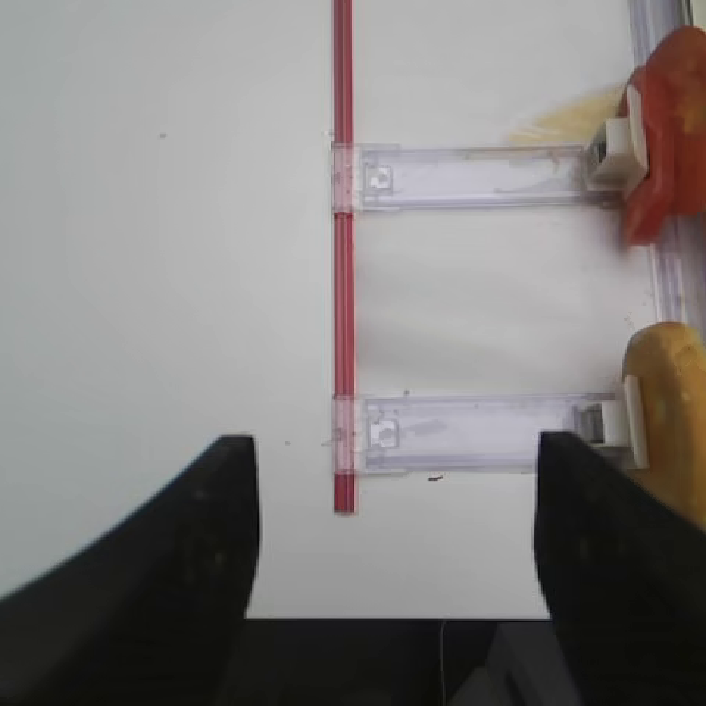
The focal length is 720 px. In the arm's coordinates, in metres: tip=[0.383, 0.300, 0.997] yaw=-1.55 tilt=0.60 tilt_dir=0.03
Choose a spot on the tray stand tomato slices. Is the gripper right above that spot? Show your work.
Tray stand tomato slices: pixel (677, 134)
Going straight down, the gripper lands at: (393, 483)
Error right in the image ≈ 0.134 m
Error up in the image ≈ 0.160 m
Image right, in the arm's axes = (cos(yaw), sin(yaw)) = (cos(-1.55), sin(-1.55)) = (0.021, -1.000)
Image up, in the arm's axes = (-sin(yaw), cos(yaw)) = (1.000, 0.021)
Move = error right × image right + error up × image up = 0.134 × (0.021, -1.000) + 0.160 × (1.000, 0.021) = (0.163, -0.131) m
Target = tip + move = (0.383, 0.300) + (0.163, -0.131) = (0.546, 0.169) m
Distance to move = √(0.163² + (-0.131)²) = 0.209 m
Lined up (within 0.02 m)? 0.209 ≥ 0.02, so no
